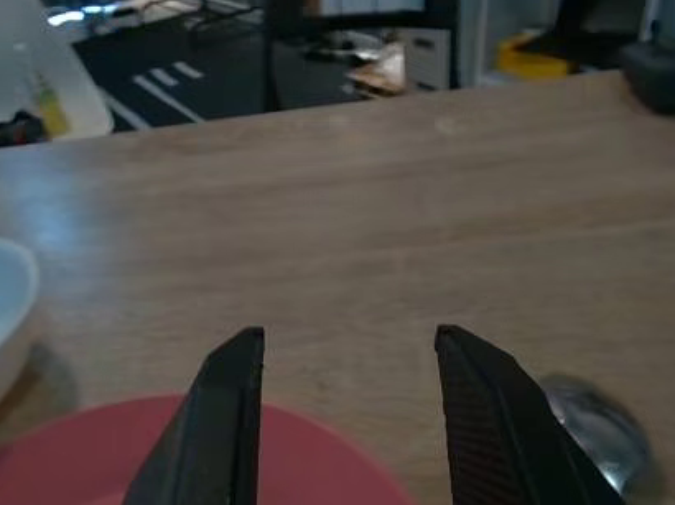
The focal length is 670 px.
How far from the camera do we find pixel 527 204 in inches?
16.87

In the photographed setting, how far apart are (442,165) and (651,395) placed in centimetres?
24.9

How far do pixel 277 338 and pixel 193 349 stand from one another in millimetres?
43

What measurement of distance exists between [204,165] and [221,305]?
0.20m

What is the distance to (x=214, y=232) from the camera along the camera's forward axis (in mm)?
443

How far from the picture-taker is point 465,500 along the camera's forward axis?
91 millimetres

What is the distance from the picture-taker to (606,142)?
19.43 inches

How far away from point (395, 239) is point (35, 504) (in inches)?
9.63

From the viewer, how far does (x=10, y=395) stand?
317 millimetres

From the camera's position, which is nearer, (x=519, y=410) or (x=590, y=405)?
(x=519, y=410)

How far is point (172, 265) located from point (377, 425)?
0.19 m

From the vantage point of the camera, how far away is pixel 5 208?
0.52 metres

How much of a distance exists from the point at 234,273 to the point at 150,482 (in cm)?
32.5

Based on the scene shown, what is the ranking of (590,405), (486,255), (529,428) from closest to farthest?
(529,428)
(590,405)
(486,255)

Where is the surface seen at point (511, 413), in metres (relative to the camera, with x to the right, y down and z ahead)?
(0.021, 0.020, 0.083)

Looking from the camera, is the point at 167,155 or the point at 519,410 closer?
the point at 519,410

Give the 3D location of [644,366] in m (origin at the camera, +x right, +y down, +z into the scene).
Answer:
(0.128, 0.048, 0.295)

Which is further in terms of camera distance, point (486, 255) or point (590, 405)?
point (486, 255)

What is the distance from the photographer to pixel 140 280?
15.74 inches

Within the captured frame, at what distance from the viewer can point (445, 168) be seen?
1.598 feet

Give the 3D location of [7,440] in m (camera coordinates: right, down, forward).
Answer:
(-0.149, 0.085, 0.291)

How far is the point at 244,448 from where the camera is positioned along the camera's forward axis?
0.251ft

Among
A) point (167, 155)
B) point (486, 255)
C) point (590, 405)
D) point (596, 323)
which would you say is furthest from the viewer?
point (167, 155)
